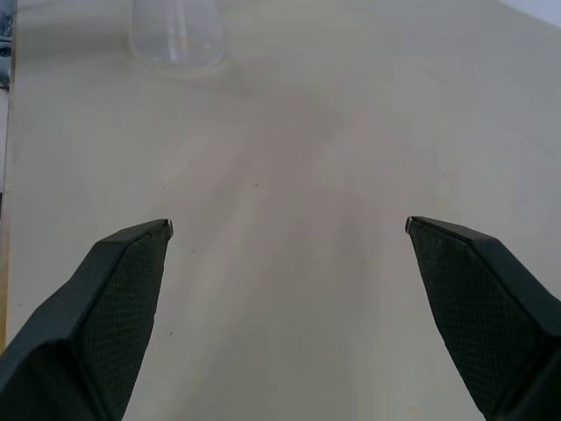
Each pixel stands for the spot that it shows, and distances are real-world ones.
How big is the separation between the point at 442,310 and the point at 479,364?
0.016m

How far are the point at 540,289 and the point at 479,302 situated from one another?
0.011m

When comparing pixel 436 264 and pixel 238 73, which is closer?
pixel 436 264

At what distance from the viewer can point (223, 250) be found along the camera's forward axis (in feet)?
0.596

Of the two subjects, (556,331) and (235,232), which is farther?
(235,232)

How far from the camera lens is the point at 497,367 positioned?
64mm

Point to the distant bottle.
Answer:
[176,34]

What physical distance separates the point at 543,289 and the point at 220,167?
182 mm

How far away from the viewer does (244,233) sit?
0.191 meters

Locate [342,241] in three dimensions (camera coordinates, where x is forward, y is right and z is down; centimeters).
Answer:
(19.4, 3.7, 1.8)

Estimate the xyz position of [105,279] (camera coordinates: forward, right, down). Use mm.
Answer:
(64, -32, 13)

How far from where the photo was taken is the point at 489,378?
66 millimetres

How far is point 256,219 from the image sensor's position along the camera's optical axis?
19.8 centimetres

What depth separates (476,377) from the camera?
0.229ft

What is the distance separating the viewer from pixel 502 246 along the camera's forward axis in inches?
2.84

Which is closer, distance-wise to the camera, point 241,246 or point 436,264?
point 436,264

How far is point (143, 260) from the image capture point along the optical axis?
0.264 ft

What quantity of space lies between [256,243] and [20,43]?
26.1cm
